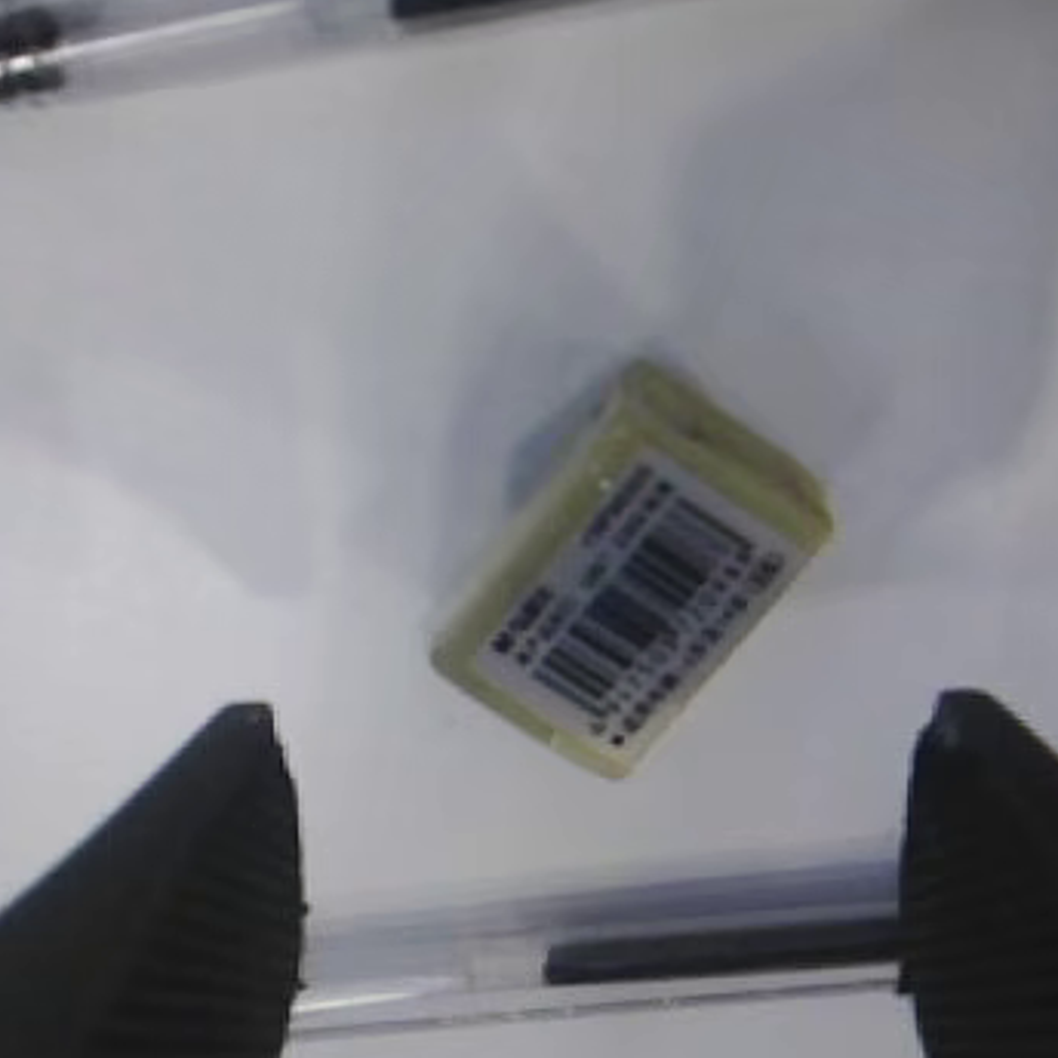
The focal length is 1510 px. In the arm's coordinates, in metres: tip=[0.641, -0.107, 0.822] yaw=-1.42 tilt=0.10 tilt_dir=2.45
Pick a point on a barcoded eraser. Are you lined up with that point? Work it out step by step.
Barcoded eraser: at (635, 564)
Where the gripper would land: (599, 645)
Offset right in the picture ≈ 0.003 m
Offset up in the picture ≈ 0.008 m
Picture right, in the arm's axes = (cos(yaw), sin(yaw)) = (cos(-1.42), sin(-1.42)) = (0.150, -0.989)
Picture up, in the arm's axes = (-sin(yaw), cos(yaw)) = (0.989, 0.150)
Move = offset right · picture right + offset up · picture up = 0.003 · (0.150, -0.989) + 0.008 · (0.989, 0.150) = (0.008, -0.002) m
Goal = tip + move = (0.641, -0.107) + (0.008, -0.002) = (0.649, -0.109) m
Distance to move = √(0.008² + (-0.002)²) = 0.008 m
Lined up (within 0.02 m)? 0.008 < 0.02, so yes
